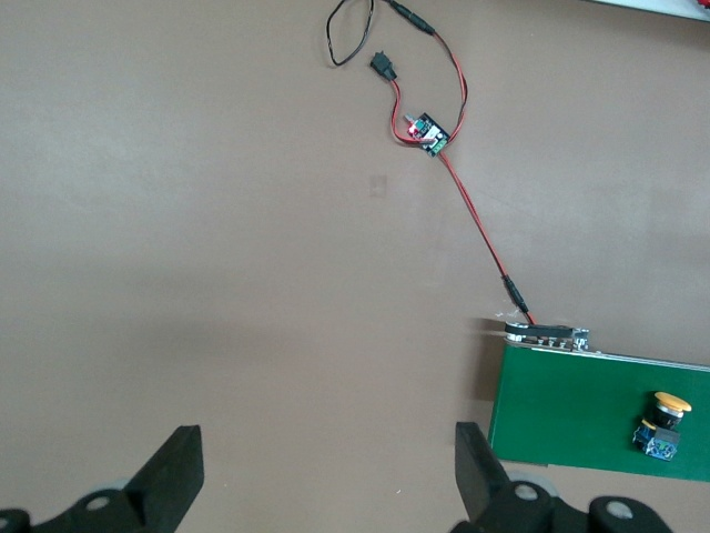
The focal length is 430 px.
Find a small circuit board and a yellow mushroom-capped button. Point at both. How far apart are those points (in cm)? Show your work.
Small circuit board: at (423, 128), depth ~ 56.4 cm
Yellow mushroom-capped button: at (669, 400), depth ~ 54.2 cm
Gap in the image plane ~ 46.9 cm
Depth gap = 56.4 - 54.2 = 2.2 cm
Total distance = sqrt(gap in the image plane**2 + depth gap**2) = sqrt(46.9**2 + 2.2**2) = 47.0 cm
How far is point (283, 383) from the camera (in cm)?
59.9
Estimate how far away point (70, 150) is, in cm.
55.7
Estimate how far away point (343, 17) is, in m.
0.553
